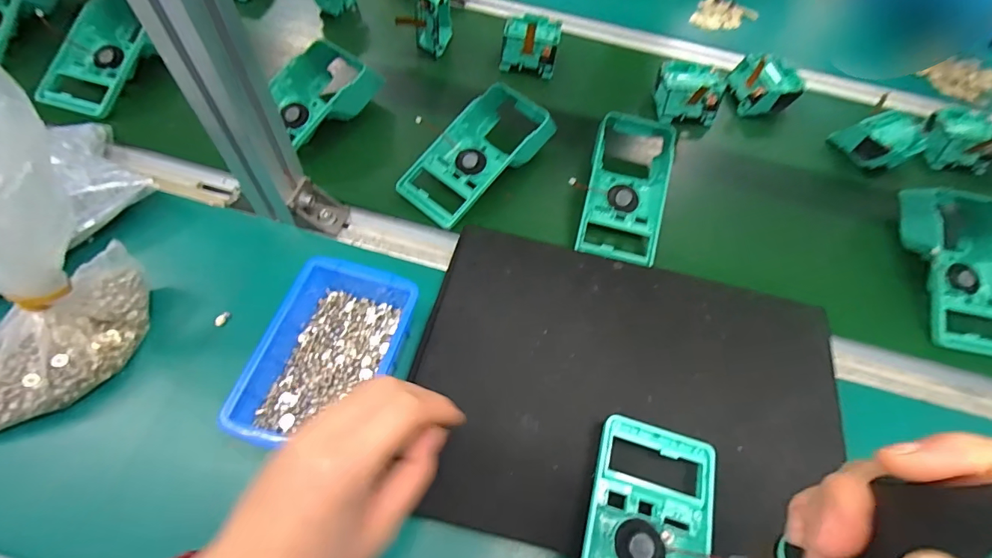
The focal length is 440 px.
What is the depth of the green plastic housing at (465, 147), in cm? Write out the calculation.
Opposite edges: (531, 100), (419, 211)
True size ≈ 17.4 cm
Apparent size = √((531 - 419)² + (211 - 100)²) = 158 px
Distance from the camera = focal length · true size / apparent size = 440 · 17.4 / 158 = 48.5 cm
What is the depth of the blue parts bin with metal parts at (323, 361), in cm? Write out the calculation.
Opposite edges: (376, 268), (274, 448)
True size ≈ 16.4 cm
Apparent size = √((376 - 274)² + (448 - 268)²) = 207 px
Distance from the camera = focal length · true size / apparent size = 440 · 16.4 / 207 = 34.9 cm
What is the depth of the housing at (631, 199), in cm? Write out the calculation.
Opposite edges: (640, 117), (613, 259)
True size ≈ 15.4 cm
Apparent size = √((640 - 613)² + (259 - 117)²) = 145 px
Distance from the camera = focal length · true size / apparent size = 440 · 15.4 / 145 = 46.7 cm
